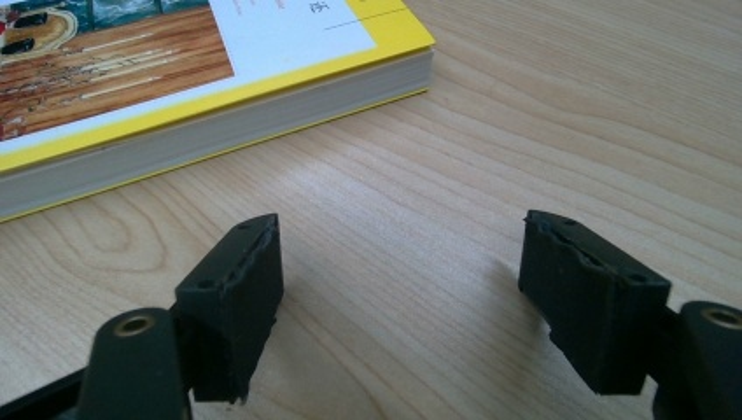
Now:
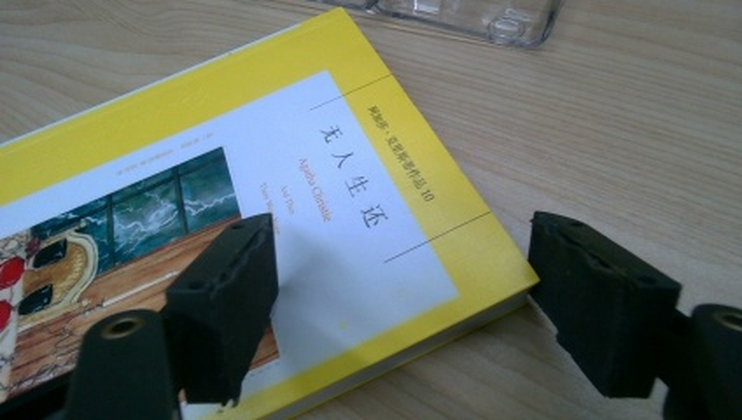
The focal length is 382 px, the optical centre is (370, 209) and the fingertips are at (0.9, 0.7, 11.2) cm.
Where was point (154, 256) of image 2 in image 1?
[130, 25]
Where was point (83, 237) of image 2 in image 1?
[64, 13]
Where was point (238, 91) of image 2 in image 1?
out of view
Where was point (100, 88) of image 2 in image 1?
out of view
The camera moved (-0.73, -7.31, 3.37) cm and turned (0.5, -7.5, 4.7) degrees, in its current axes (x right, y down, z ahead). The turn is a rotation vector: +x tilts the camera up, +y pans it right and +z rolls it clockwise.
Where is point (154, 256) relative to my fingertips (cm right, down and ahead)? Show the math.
Same point in image 1: (130, 25)
Lens distortion: small
With the camera's turn undone = (130, 25) rotated by (-0.5, 7.5, -4.7) degrees = (183, 59)
Shift in y = 59 - 256 = -197 px
Pixels from centre = 59 - 209 = -150 px
Depth = (focal length * move down - pixels from centre * move ahead) / shift = (382 * (-7.31) - (-150) * 3.37) / (-197) = (-2792.42 - (-505.5)) / (-197) = -2286.92 / (-197) = 11.6 cm
Right of the camera = (x - centre x) * depth / focal length = (154 - 370) * 11.6 / 382 = -6.6 cm
Down from the camera = (y - centre y) * depth / focal length = (256 - 209) * 11.6 / 382 = 1.4 cm
Offset = (right, down, depth) - fingertips = (-6.6, 1.4, 11.6) - (0.9, 0.7, 11.2) = (-7.5, 0.7, 0.4) cm
Between the fingers? no
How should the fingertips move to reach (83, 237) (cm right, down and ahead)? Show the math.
Same point in image 1: (64, 13)
Lens distortion: small
With the camera's turn undone = (64, 13) rotated by (-0.5, 7.5, -4.7) degrees = (127, 56)
Shift in y = 56 - 237 = -181 px
Pixels from centre = 56 - 209 = -153 px
Depth = (focal length * move down - pixels from centre * move ahead) / shift = (382 * (-7.31) - (-153) * 3.37) / (-181) = (-2792.42 - (-515.61)) / (-181) = -2276.81 / (-181) = 12.6 cm
Right of the camera = (x - centre x) * depth / focal length = (83 - 370) * 12.6 / 382 = -9.5 cm
Down from the camera = (y - centre y) * depth / focal length = (237 - 209) * 12.6 / 382 = 0.9 cm
Offset = (right, down, depth) - fingertips = (-9.5, 0.9, 12.6) - (0.9, 0.7, 11.2) = (-10.4, 0.2, 1.4) cm
Between the fingers? no
